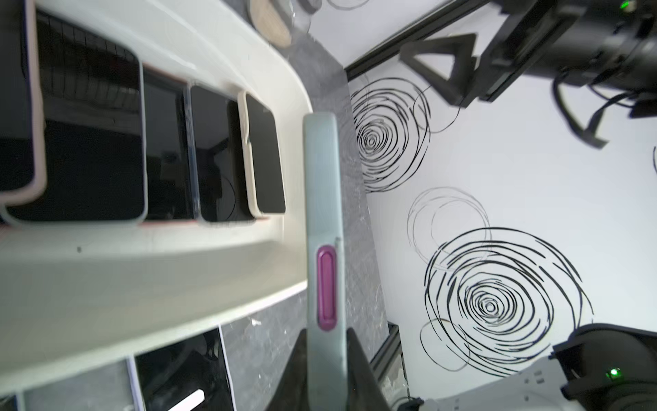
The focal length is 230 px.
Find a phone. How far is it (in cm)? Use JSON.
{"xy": [265, 190], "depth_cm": 29.5}
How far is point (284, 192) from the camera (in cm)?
34.4
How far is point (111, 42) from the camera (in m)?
0.195
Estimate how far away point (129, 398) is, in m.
0.185
